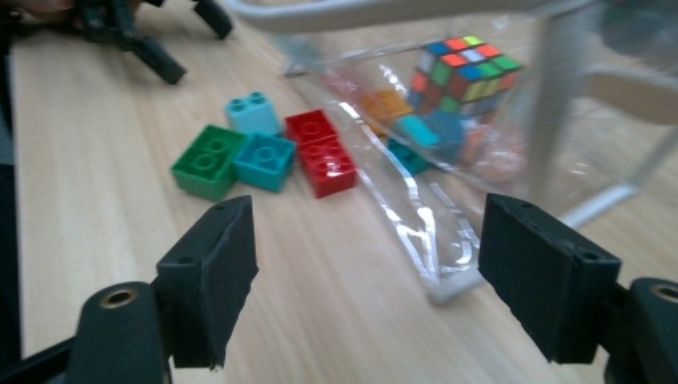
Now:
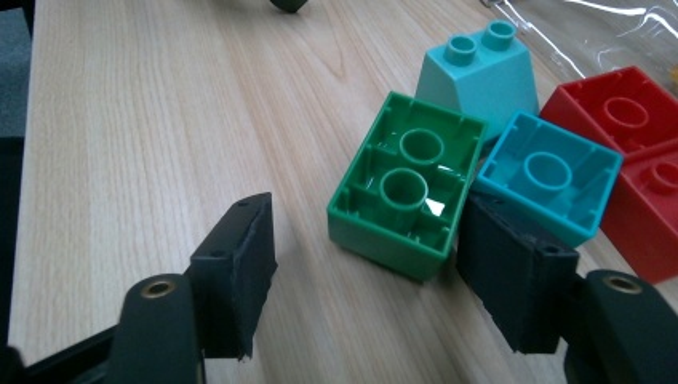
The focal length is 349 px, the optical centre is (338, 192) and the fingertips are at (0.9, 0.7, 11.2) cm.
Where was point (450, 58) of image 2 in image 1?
[231, 108]
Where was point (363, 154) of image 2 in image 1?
[189, 149]
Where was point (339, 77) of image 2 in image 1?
[197, 118]
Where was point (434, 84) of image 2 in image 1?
[229, 119]
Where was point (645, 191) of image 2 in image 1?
[307, 157]
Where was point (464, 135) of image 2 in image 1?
[237, 139]
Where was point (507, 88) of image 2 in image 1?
[262, 119]
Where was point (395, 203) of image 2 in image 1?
[200, 167]
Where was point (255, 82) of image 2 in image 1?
[149, 121]
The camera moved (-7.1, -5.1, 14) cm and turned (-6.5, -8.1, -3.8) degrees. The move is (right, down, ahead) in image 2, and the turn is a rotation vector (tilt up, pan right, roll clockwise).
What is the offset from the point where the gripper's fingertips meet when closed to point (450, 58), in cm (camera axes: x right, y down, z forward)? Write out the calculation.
Same point in image 1: (231, 108)
Lens distortion: small
With the camera's turn undone = (231, 108) rotated by (6.5, 8.1, 3.8) degrees = (287, 63)
Disparity in x = 287 - 450 = -163 px
Pixels from centre = 287 - 338 = -51 px
Depth = (focal length × move right - pixels from centre × move ahead) / disparity = (349 × (-7.1) - (-51) × 14) / (-163) = (-2477.9 - (-714)) / (-163) = -1763.9 / (-163) = 10.8 cm
Right of the camera = (x - centre x) × depth / focal length = (450 - 338) × 10.8 / 349 = 3.5 cm
Down from the camera = (y - centre y) × depth / focal length = (58 - 192) × 10.8 / 349 = -4.1 cm
From the fingertips = (right, down, depth) - fingertips = (3.5, -4.1, 10.8) - (0.9, 0.7, 11.2) = (2.6, -4.8, -0.4) cm
Between the fingers? no
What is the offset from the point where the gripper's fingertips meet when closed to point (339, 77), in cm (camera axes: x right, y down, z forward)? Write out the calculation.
Same point in image 1: (197, 118)
Lens distortion: small
With the camera's turn undone = (197, 118) rotated by (6.5, 8.1, 3.8) degrees = (255, 72)
Disparity in x = 255 - 339 = -84 px
Pixels from centre = 255 - 338 = -83 px
Depth = (focal length × move right - pixels from centre × move ahead) / disparity = (349 × (-7.1) - (-83) × 14) / (-84) = (-2477.9 - (-1162)) / (-84) = -1315.9 / (-84) = 15.7 cm
Right of the camera = (x - centre x) × depth / focal length = (339 - 338) × 15.7 / 349 = 0.0 cm
Down from the camera = (y - centre y) × depth / focal length = (77 - 192) × 15.7 / 349 = -5.2 cm
From the fingertips = (right, down, depth) - fingertips = (0.0, -5.2, 15.7) - (0.9, 0.7, 11.2) = (-0.9, -5.9, 4.5) cm
Between the fingers? no
